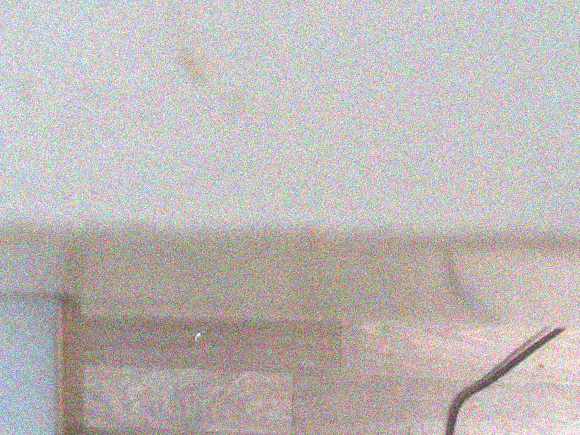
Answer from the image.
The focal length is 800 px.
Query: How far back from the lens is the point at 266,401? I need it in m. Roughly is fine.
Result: Close to 0.86 m.
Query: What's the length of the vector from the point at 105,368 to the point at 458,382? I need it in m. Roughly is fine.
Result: The distance is about 0.38 m.
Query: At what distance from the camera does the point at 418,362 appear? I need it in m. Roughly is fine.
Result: 0.87 m, roughly.
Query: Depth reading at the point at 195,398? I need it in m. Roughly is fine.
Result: Approximately 0.86 m.
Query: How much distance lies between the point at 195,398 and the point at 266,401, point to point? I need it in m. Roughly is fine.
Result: Around 0.08 m, point to point.
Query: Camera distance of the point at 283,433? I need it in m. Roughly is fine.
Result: Its depth is about 0.85 m.
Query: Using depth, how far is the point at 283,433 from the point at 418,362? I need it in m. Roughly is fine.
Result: It's about 0.16 m.
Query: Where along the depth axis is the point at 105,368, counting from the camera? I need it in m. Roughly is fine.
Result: 0.86 m or so.
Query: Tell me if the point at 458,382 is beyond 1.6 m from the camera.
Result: no
